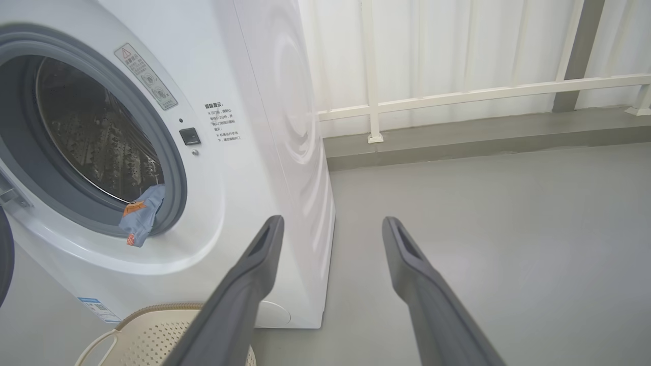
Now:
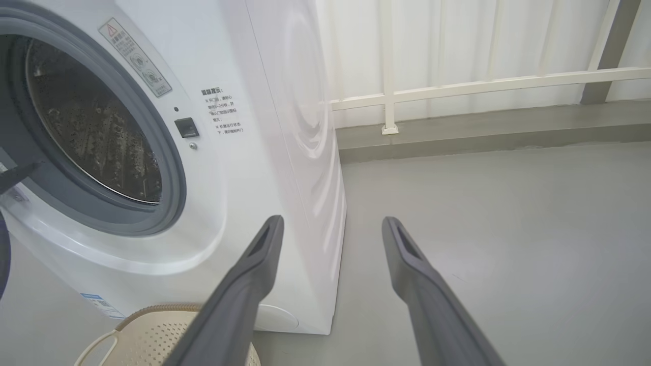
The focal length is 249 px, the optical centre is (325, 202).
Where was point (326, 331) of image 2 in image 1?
[317, 325]
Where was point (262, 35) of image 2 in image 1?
[256, 58]
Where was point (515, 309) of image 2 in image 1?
[490, 299]
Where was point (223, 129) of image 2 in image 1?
[222, 137]
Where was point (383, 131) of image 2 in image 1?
[369, 140]
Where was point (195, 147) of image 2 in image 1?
[197, 153]
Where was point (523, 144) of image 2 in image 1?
[499, 150]
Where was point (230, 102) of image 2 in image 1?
[229, 115]
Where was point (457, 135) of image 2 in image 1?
[438, 143]
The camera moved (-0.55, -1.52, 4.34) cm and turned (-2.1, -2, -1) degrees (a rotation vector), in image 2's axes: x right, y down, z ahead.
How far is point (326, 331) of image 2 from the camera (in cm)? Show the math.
Match in image 1: (317, 325)
Lens distortion: small
Corrected for the turn = (317, 325) rotated by (2.1, 2, 1) degrees = (324, 314)
Parallax in y = 314 − 331 = -17 px
Pixels from centre = 314 − 202 = 112 px
Depth = (focal length × move down − pixels from centre × move ahead) / parallax = (249 × (-1.52) − 112 × 4.34) / (-17) = (-378.48 − 486.08) / (-17) = -864.56 / (-17) = 50.9 cm
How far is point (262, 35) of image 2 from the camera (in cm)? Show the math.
Match in image 1: (256, 58)
Lens distortion: small
Corrected for the turn = (256, 58) rotated by (2.1, 2, 1) degrees = (266, 46)
Parallax in y = 46 − 35 = 11 px
Pixels from centre = 46 − 202 = -156 px
Depth = (focal length × move down − pixels from centre × move ahead) / parallax = (249 × (-1.52) − (-156) × 4.34) / 11 = (-378.48 − (-677.04)) / 11 = 298.56 / 11 = 27.1 cm
